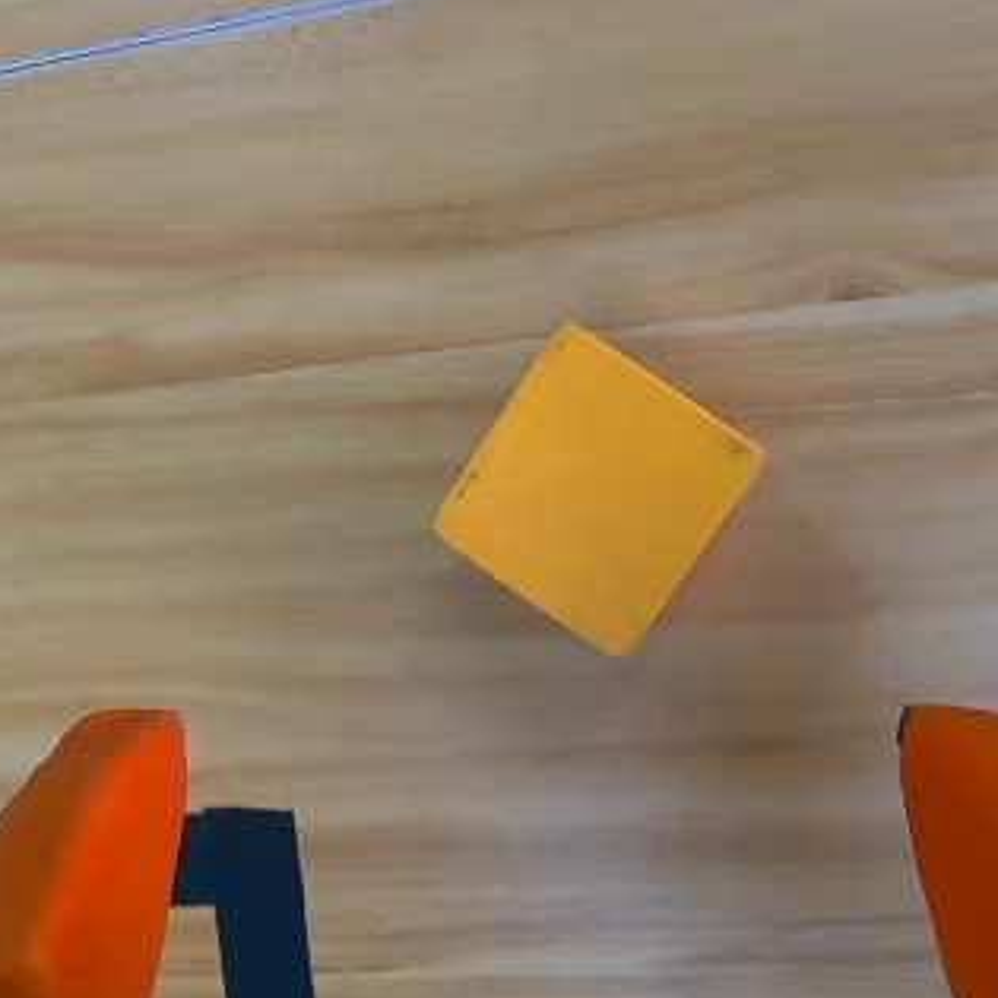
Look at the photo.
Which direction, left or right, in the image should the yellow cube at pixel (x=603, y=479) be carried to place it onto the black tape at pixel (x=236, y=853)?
left
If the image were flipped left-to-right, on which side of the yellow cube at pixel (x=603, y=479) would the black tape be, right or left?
right
